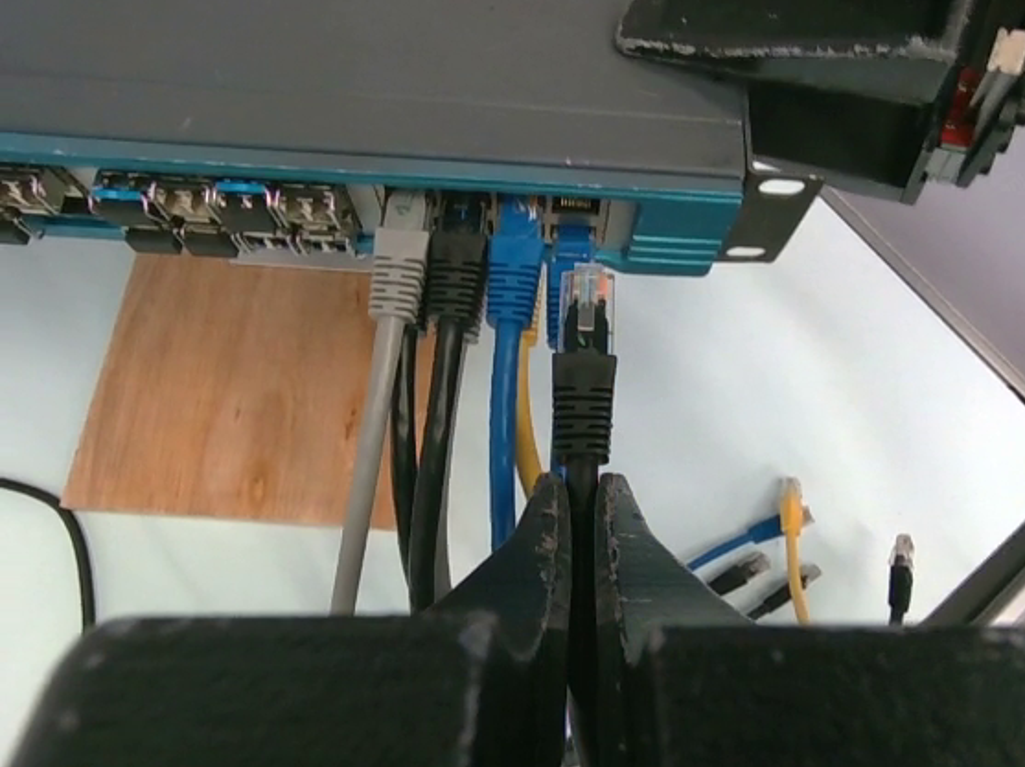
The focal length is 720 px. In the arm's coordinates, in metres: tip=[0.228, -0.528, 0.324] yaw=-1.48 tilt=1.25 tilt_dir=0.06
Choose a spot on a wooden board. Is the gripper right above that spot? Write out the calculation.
Wooden board: at (227, 401)
Going straight down, the gripper lands at: (548, 613)
Gap right in the picture ≈ -0.207 m
Gap up in the picture ≈ 0.128 m
Picture right, in the arm's axes = (cos(yaw), sin(yaw)) = (cos(-1.48), sin(-1.48)) = (0.091, -0.996)
Picture up, in the arm's axes = (-sin(yaw), cos(yaw)) = (0.996, 0.091)
Move = gap right × picture right + gap up × picture up = -0.207 × (0.091, -0.996) + 0.128 × (0.996, 0.091) = (0.109, 0.218) m
Target = tip + move = (0.228, -0.528) + (0.109, 0.218) = (0.337, -0.310) m
Length of the move = √(0.109² + 0.218²) = 0.244 m
Lined up (within 0.02 m)? 0.244 ≥ 0.02, so no
